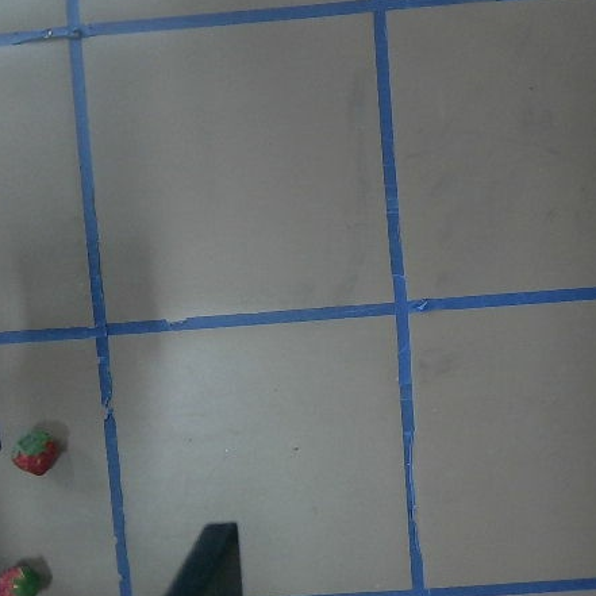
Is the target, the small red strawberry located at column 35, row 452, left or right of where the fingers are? Left!
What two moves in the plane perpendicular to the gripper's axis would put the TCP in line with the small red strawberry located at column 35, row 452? The gripper should go 28.8cm to the left and 9.0cm down.
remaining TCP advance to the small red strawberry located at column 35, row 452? Around 32.5cm to go.
